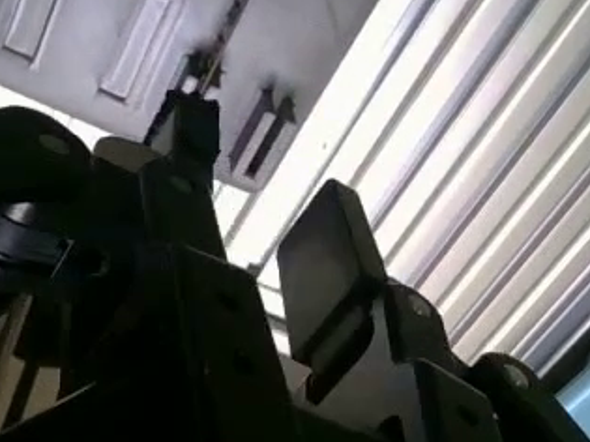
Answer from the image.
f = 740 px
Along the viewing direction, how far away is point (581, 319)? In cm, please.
41.7
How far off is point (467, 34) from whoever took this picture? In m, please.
0.328
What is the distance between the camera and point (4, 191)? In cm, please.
9.1
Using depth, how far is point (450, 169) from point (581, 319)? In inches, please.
4.9
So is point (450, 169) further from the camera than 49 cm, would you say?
nope
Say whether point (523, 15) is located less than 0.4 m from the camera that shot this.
yep
